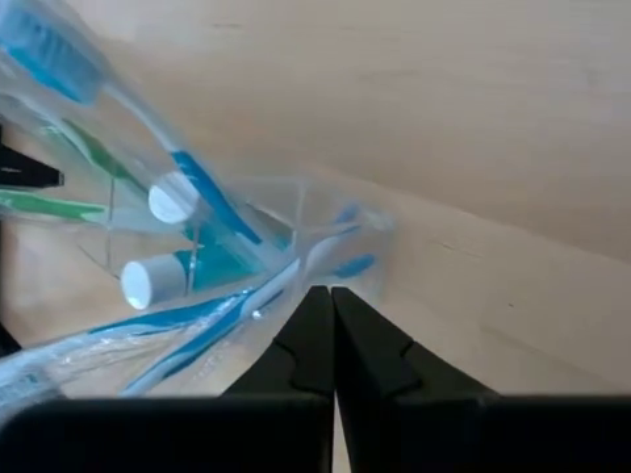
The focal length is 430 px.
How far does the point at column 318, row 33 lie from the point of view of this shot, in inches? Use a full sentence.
Relative to the camera, the point at column 318, row 33 sits at a depth of 8.9 inches.
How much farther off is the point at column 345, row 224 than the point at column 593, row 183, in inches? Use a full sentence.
The depth of the point at column 345, row 224 exceeds that of the point at column 593, row 183 by 2.5 inches.
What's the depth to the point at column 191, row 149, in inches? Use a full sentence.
The point at column 191, row 149 sits 11.5 inches from the camera.
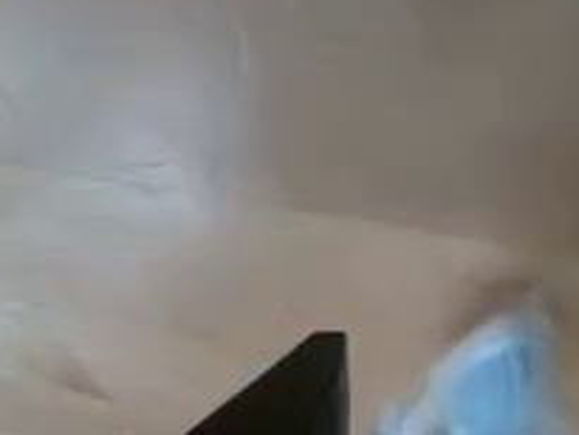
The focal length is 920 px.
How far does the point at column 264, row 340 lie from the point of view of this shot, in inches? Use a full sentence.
Relative to the camera, the point at column 264, row 340 sits at a depth of 6.7 inches.
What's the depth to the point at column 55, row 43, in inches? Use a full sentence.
The point at column 55, row 43 sits 4.6 inches from the camera.
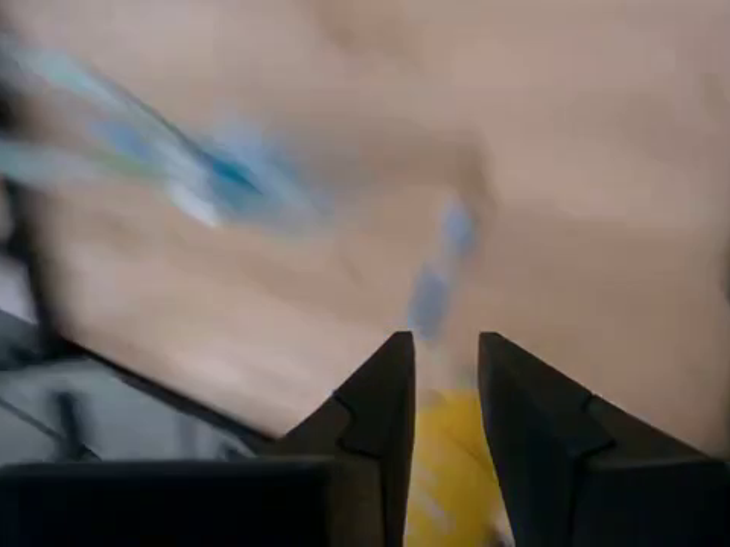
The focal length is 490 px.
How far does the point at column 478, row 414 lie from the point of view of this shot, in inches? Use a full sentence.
Relative to the camera, the point at column 478, row 414 sits at a depth of 15.7 inches.
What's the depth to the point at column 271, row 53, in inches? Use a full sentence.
The point at column 271, row 53 sits 17.7 inches from the camera.
